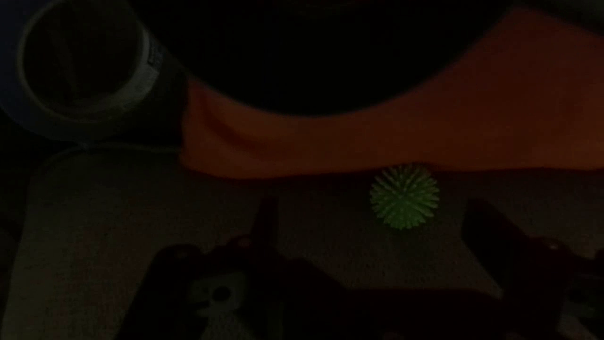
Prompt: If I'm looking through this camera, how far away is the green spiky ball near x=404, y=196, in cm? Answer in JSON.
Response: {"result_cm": 19.1}

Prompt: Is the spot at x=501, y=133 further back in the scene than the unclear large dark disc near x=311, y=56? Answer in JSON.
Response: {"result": true}

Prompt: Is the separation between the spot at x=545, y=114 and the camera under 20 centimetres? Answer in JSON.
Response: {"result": true}

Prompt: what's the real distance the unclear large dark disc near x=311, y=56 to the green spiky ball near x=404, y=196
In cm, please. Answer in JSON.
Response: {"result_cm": 12.5}

